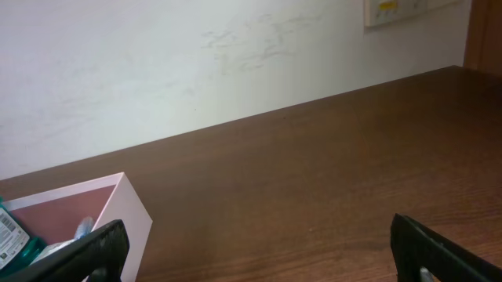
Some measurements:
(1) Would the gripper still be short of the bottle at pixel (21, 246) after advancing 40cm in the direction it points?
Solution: nope
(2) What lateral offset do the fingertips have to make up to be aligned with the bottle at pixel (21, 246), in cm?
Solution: left by 29.5cm
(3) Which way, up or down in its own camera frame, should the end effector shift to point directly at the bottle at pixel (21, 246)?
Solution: down
